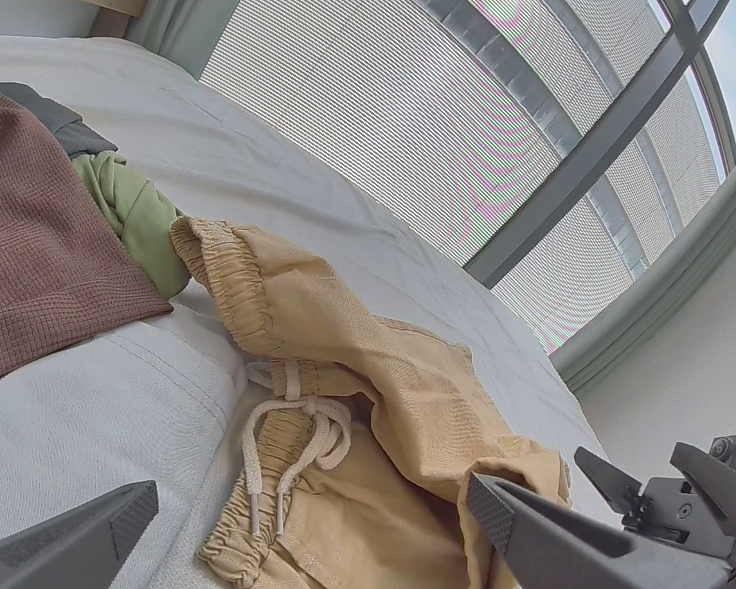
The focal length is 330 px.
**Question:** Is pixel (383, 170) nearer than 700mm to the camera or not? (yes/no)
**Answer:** No

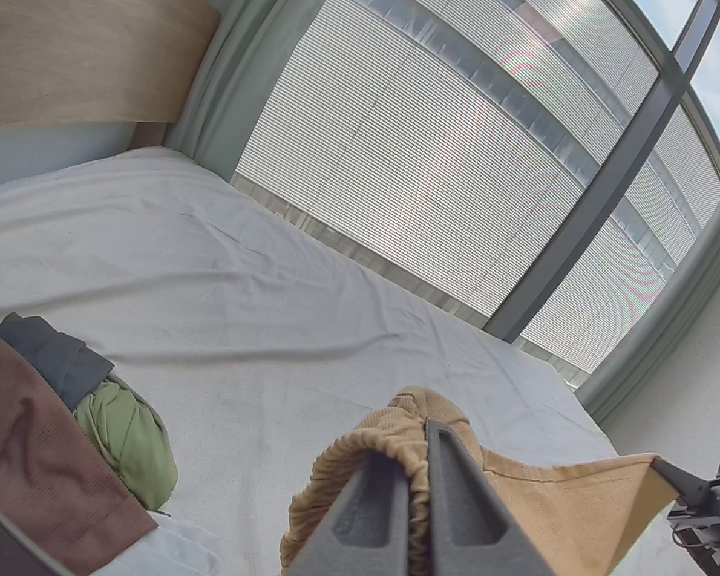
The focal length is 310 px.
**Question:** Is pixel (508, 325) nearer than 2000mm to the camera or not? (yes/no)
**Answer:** Yes

